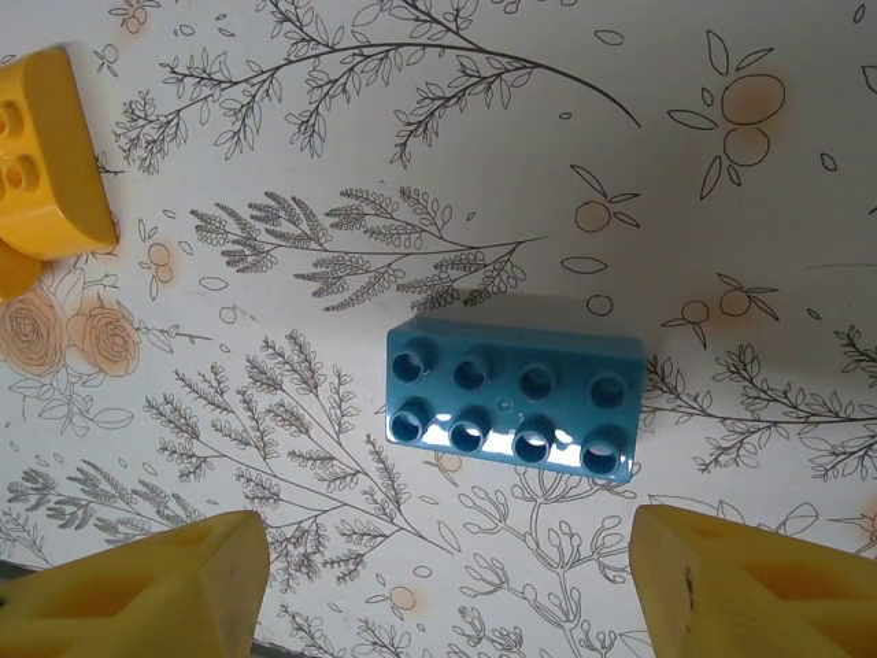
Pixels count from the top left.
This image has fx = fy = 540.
1. Looking at the image, how far left or right of the fingertips is the long blue lego at pixel (550, 400) in centimetres? Return JSON. Count left as positive.
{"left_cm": -2.5}
2. From the fingertips, how far forward (along the gripper axis) is the long blue lego at pixel (550, 400) in centimetres? Return JSON.
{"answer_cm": 3.9}
